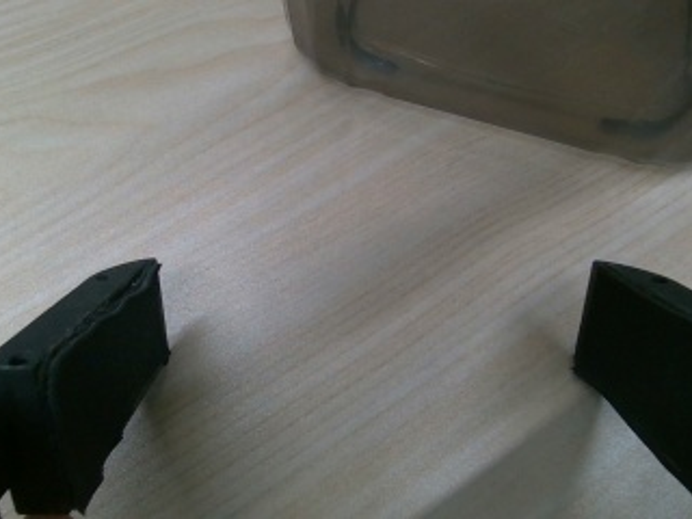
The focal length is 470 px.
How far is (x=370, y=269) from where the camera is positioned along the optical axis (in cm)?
11.3

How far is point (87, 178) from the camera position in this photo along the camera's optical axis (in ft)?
0.396

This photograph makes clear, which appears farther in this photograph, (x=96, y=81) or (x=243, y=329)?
(x=96, y=81)

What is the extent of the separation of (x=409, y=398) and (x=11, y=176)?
4.57 inches

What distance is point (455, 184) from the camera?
0.124 meters

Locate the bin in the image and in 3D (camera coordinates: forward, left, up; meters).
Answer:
[541,63], at (0.144, -0.059, 0.060)

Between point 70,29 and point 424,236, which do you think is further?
point 70,29

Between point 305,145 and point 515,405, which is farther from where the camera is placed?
point 305,145

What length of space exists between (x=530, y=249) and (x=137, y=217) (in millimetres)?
98

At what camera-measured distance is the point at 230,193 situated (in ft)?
0.396

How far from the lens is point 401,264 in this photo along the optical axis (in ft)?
0.372

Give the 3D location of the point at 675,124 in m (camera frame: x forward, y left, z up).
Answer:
(0.134, -0.092, 0.038)

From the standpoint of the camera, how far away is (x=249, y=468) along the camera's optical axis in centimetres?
9.3

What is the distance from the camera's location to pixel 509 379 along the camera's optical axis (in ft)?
0.338

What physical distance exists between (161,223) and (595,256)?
0.107 meters

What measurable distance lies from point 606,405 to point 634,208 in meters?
0.052

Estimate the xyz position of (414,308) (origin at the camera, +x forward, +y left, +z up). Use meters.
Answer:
(0.109, -0.016, -0.011)

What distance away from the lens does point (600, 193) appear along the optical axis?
12.4 centimetres
